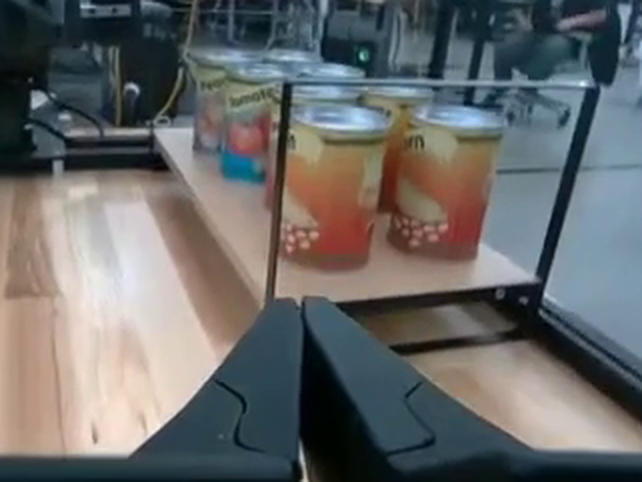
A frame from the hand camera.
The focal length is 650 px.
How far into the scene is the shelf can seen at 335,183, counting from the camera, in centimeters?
41.4

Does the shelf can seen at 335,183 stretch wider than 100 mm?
no

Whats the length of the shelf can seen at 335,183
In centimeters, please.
11.1

